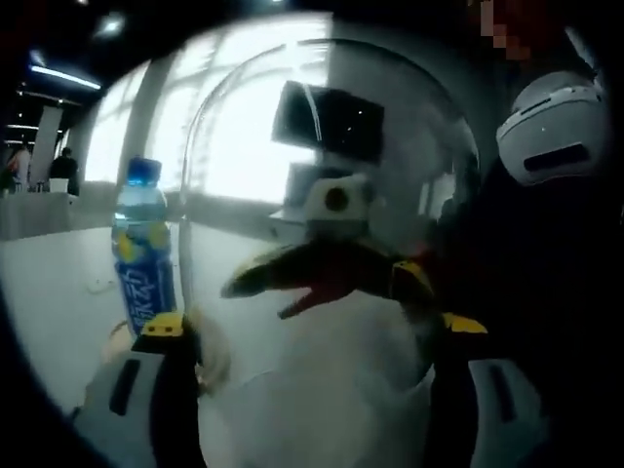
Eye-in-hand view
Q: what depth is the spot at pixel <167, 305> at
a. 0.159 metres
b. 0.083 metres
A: a
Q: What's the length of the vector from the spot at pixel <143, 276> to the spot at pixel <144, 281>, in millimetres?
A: 5 millimetres
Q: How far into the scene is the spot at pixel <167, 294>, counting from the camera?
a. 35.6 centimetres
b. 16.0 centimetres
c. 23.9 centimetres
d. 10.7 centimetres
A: b
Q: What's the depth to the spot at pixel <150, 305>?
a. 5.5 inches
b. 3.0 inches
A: a
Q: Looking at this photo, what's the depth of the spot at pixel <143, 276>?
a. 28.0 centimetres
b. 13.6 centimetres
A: b
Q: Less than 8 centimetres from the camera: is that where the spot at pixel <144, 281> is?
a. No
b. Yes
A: a
